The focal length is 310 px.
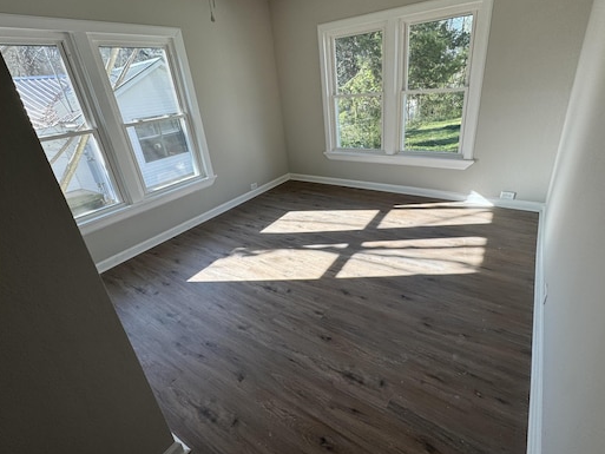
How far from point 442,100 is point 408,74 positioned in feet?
1.61

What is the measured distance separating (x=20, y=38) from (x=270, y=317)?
9.10ft

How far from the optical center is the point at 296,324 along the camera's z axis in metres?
2.09

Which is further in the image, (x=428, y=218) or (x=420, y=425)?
(x=428, y=218)

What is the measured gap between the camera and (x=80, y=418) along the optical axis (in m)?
1.08

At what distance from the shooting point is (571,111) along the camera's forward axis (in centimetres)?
232

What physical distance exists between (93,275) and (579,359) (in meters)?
1.56

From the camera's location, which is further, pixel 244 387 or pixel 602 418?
pixel 244 387

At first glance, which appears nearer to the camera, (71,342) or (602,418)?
(602,418)

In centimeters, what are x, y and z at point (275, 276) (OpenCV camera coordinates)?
(-22, 42, 262)

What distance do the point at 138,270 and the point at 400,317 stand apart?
7.88 feet

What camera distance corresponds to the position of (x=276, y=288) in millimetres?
2475

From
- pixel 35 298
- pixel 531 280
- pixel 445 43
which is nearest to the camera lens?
pixel 35 298

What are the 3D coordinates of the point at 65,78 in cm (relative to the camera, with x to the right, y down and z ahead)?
(-199, -126, 264)

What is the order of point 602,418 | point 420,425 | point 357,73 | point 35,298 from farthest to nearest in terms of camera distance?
point 357,73
point 420,425
point 35,298
point 602,418

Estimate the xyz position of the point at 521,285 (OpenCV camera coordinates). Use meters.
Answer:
(1.60, 0.43, 2.20)

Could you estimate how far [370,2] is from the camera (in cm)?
328

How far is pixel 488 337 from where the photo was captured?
183cm

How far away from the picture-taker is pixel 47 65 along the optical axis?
254 cm

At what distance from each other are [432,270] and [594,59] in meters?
1.63

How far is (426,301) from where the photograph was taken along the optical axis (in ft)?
7.11

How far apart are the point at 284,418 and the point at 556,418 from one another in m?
1.12

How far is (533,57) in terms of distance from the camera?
269 cm
